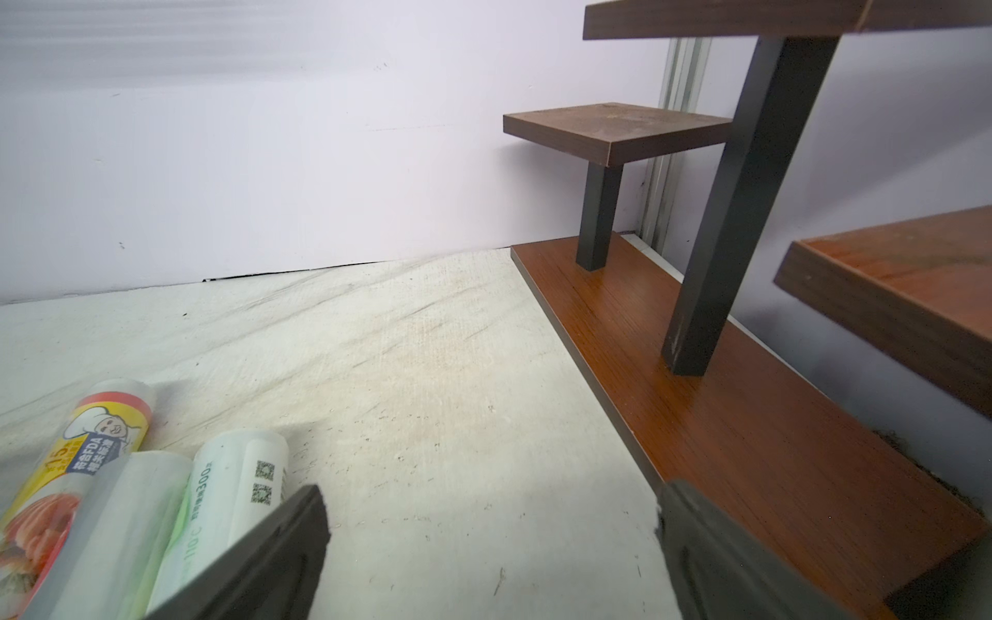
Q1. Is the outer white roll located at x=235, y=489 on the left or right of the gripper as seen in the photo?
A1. left

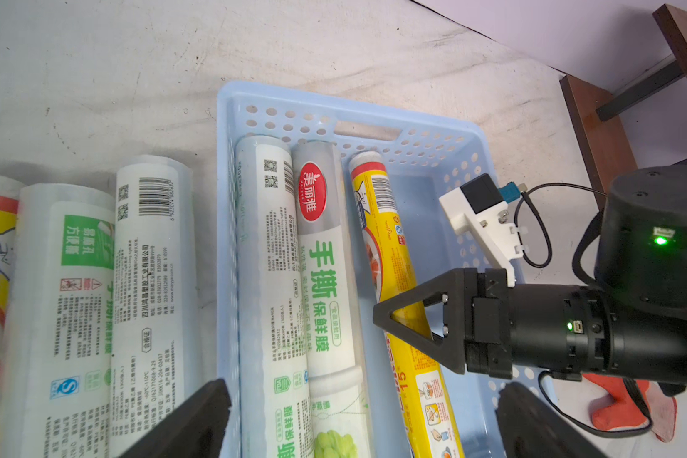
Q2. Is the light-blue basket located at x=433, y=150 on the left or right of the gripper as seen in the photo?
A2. right

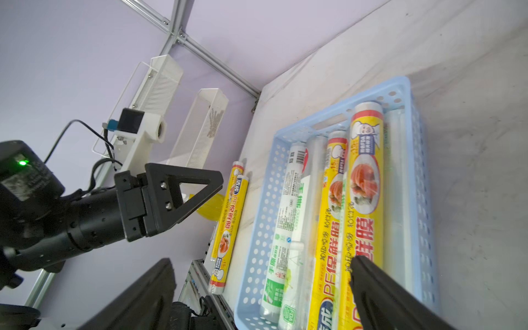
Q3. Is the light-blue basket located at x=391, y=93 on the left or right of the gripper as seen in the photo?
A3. right

